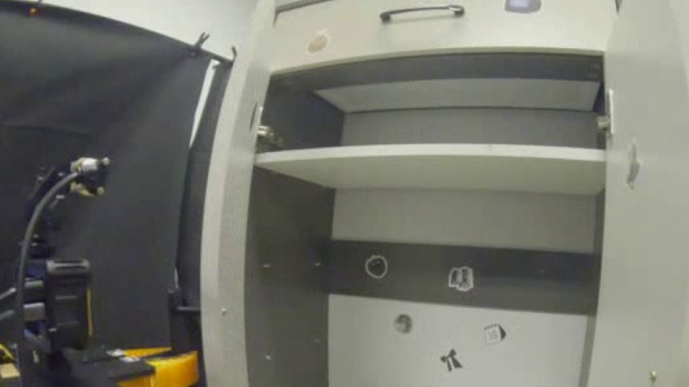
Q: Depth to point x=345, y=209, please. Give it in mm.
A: about 484 mm
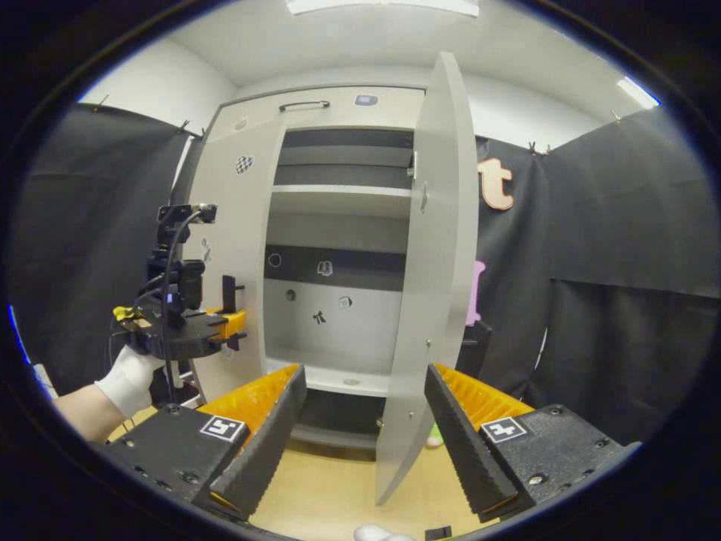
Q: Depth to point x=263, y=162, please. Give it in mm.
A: about 190 mm
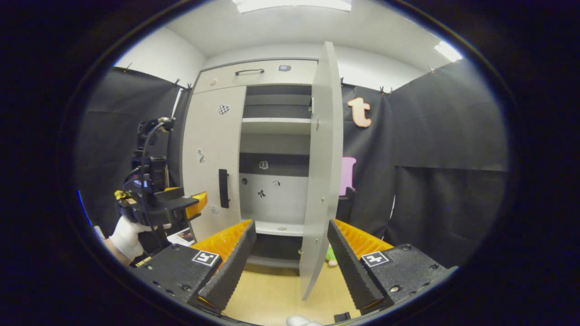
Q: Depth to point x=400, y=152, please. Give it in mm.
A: about 548 mm
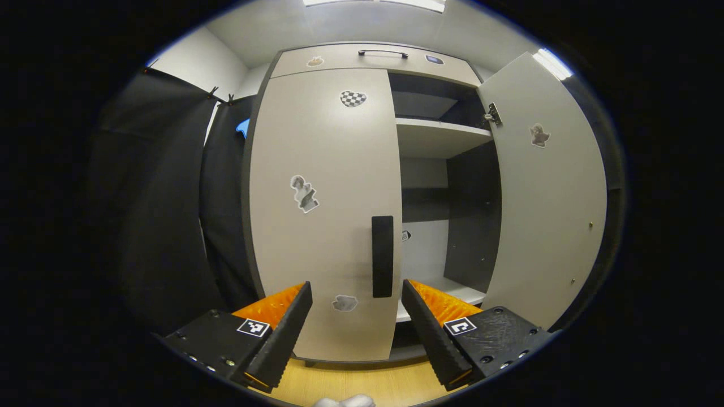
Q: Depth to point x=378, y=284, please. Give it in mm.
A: about 248 mm
